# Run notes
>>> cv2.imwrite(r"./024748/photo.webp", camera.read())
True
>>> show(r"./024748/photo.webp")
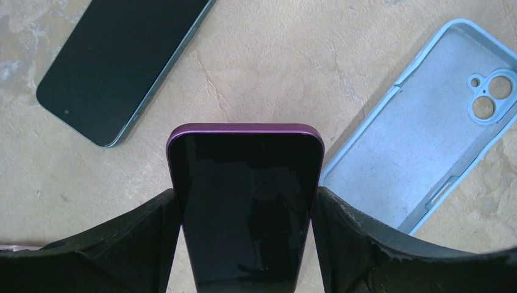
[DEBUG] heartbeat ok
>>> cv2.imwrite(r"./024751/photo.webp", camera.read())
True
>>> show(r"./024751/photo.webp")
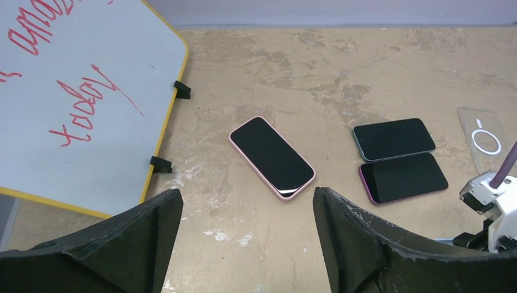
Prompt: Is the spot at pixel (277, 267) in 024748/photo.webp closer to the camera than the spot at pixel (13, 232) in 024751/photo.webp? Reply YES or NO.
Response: YES

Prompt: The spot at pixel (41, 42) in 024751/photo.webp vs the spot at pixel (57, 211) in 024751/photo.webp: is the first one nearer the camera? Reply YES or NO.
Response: YES

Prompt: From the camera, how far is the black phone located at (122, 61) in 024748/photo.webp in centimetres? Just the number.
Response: 18.6

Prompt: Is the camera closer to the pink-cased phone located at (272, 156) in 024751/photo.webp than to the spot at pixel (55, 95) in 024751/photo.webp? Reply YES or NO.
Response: NO

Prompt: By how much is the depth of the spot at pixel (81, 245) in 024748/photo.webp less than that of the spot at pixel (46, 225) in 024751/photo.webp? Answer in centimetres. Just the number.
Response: 29.8

